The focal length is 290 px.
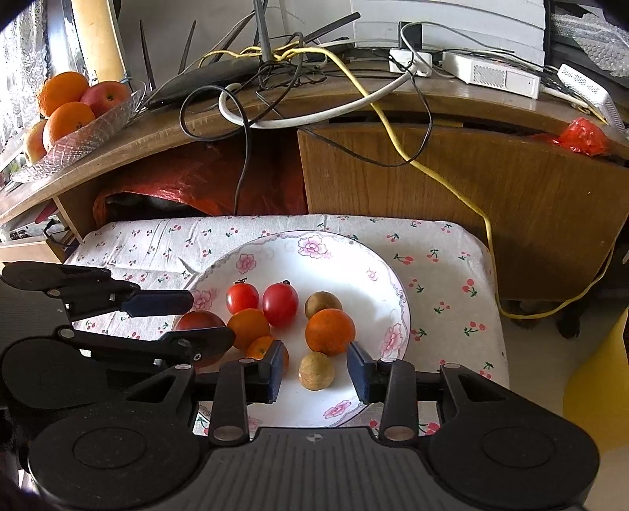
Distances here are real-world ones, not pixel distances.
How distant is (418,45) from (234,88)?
0.232m

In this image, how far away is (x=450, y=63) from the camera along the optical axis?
0.966ft

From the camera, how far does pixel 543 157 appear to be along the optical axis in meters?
0.207

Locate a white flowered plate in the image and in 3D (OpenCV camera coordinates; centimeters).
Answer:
[346,267], at (2.6, -0.8, 24.8)

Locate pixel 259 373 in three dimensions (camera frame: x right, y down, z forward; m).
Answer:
(-0.020, 0.034, 0.098)

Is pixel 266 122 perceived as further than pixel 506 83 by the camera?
No

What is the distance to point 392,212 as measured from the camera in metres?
0.298

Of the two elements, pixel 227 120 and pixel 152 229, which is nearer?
pixel 227 120

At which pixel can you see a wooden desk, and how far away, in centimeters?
(433, 189), 26.8 centimeters

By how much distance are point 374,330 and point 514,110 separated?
0.246m

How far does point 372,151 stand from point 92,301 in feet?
0.836

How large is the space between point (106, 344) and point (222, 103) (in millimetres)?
231

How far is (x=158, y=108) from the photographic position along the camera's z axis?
34.3 centimetres

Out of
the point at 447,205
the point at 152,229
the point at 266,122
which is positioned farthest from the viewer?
the point at 152,229

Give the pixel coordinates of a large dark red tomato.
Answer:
[197,320]

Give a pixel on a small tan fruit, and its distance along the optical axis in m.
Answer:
(317, 372), 0.181 m

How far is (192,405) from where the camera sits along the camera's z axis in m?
0.074

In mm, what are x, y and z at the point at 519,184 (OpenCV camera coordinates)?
(211, -96, 237)

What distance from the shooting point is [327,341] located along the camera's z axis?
190 millimetres

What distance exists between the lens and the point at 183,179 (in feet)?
1.147

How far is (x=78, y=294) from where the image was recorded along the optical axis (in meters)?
0.124
